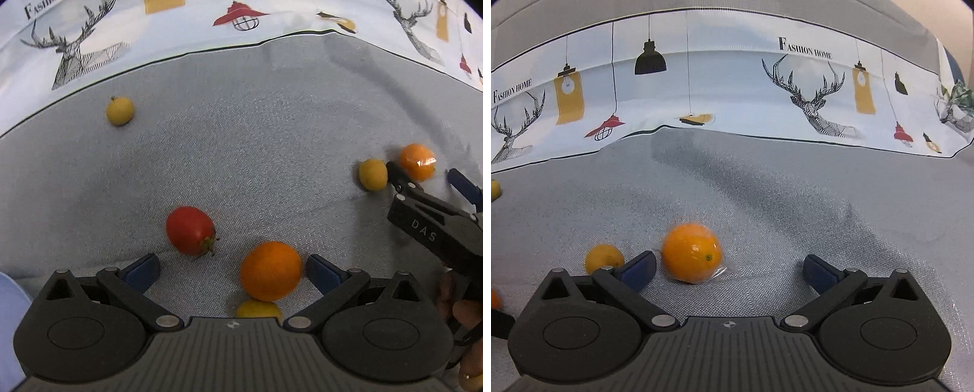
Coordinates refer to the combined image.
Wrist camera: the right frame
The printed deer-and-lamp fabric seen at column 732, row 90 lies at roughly thirty-six centimetres from the camera.
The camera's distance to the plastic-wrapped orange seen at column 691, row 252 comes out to twelve centimetres.
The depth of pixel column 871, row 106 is forty centimetres.
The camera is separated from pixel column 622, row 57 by thirty centimetres.
